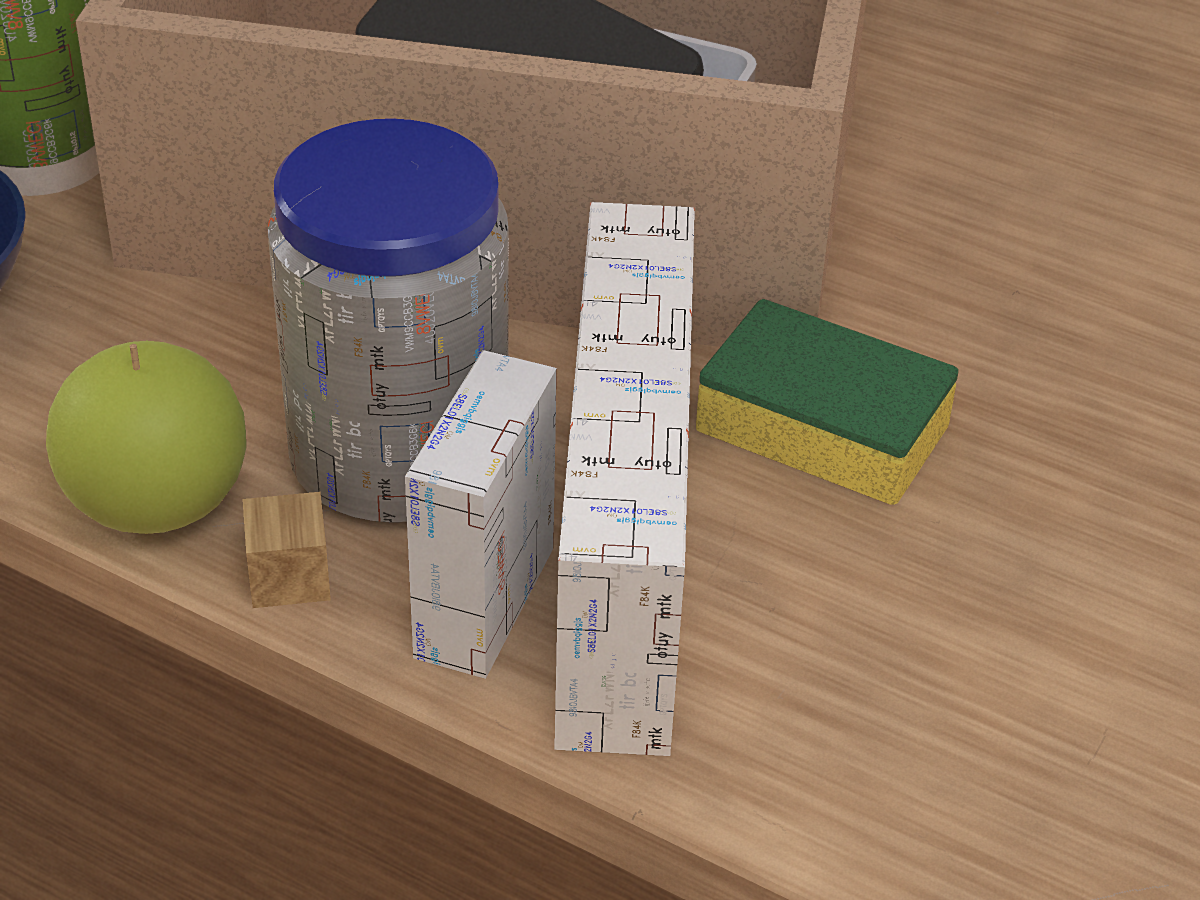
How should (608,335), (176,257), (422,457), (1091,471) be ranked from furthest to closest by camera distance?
(176,257) → (1091,471) → (608,335) → (422,457)

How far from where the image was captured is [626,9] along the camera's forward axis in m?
0.995

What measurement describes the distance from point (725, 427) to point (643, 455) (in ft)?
0.464

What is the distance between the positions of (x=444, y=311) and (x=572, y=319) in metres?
0.160

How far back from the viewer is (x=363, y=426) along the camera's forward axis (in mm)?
757

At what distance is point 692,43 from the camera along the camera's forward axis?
964mm

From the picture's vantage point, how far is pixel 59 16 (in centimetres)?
89.7

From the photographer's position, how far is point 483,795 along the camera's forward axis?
734 millimetres

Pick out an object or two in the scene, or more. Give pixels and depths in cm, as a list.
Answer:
- jar (381, 299): 71.8 cm
- block (286, 549): 74.5 cm

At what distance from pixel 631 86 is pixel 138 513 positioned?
0.243 meters

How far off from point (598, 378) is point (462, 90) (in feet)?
0.524

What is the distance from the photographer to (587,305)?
749mm

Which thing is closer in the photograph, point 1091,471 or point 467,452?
point 467,452

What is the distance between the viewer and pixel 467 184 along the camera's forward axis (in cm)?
73.3

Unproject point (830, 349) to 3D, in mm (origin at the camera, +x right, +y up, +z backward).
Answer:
(90, 39, -831)

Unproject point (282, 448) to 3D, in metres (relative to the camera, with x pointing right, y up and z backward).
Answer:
(-0.123, 0.001, -0.825)

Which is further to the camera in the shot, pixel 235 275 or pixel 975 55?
pixel 975 55

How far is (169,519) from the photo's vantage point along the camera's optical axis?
2.500 feet
